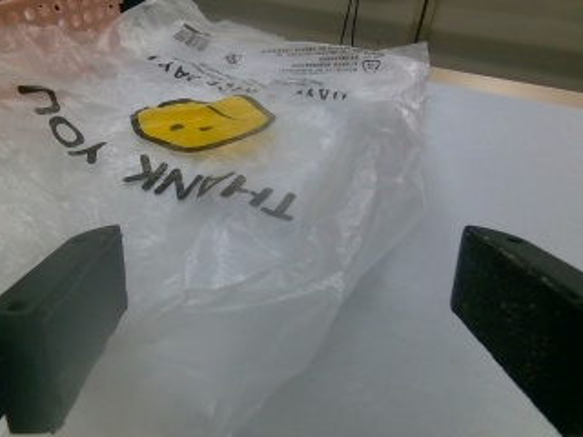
Estimate the distance between the camera and the spot at pixel (168, 279). Report lengths in centimeters.

19.7 cm

Relative to the camera, is the spot at pixel (467, 261) farther off than the spot at pixel (53, 33)?

no

What's the 3D distance the spot at pixel (272, 215) to the spot at pixel (168, 279), in centimeters?

6.8 cm

Is the spot at pixel (542, 233) or the spot at pixel (254, 115) the nearer one?

the spot at pixel (542, 233)

How far does the camera sit from the spot at pixel (272, 215), in centimeters?

22.6 cm

Need depth of the spot at pixel (30, 406) from the camera. Report lengths in centimeters.

6.0 cm

